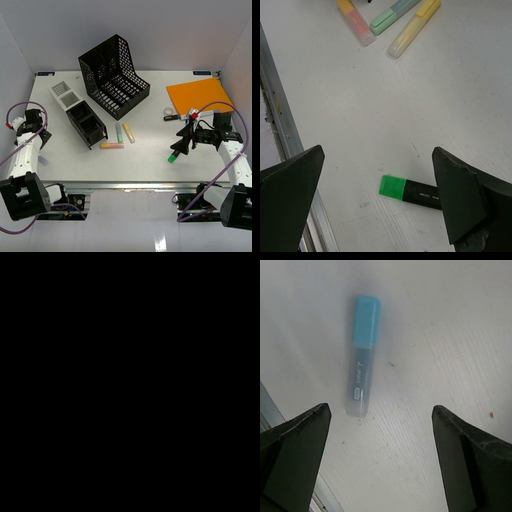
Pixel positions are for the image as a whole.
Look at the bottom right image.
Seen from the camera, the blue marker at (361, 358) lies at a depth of 0.217 meters.
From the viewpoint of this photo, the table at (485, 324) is 0.216 meters away.
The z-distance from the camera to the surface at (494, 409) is 0.239 meters.
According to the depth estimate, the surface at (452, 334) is 0.220 meters from the camera.
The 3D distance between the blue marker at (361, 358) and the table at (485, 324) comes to 0.124 meters.
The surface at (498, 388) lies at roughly 0.232 meters from the camera.
